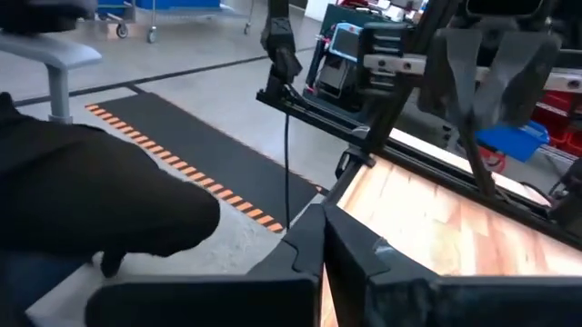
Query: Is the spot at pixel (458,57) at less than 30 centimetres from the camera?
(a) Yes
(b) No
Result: a
